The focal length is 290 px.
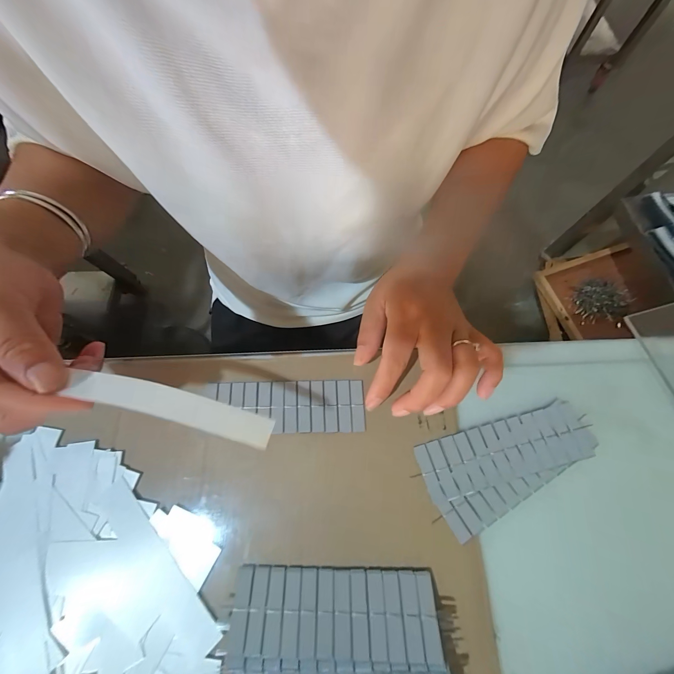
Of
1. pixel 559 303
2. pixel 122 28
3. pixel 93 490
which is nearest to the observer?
pixel 122 28

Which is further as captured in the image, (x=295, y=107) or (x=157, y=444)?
(x=157, y=444)

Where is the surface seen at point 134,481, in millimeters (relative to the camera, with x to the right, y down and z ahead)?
(-151, 107, 212)

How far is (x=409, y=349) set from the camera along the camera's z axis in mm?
206

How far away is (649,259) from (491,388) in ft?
2.811

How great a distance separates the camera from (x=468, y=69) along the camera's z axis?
0.173 meters

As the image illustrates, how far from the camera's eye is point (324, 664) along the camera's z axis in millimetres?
167

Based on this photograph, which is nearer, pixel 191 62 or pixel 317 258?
pixel 191 62

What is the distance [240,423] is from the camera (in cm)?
16.5

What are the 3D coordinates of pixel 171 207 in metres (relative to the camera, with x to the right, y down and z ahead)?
(-0.126, -0.099, 0.218)

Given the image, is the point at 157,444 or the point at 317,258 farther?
the point at 317,258

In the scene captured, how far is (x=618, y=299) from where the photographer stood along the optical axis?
0.866m

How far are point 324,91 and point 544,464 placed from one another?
0.290 metres

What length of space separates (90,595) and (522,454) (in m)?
0.309

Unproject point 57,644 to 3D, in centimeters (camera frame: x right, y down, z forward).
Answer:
(-17.0, 18.7, 17.4)

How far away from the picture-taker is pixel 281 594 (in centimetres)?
18.5

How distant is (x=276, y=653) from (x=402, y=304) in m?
0.232

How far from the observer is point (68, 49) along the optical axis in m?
0.151

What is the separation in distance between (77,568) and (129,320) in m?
1.092

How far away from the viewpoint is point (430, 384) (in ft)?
0.629

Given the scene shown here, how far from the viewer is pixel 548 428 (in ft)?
0.703

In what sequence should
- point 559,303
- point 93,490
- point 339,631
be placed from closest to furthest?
point 339,631 < point 93,490 < point 559,303

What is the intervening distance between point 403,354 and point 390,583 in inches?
5.91
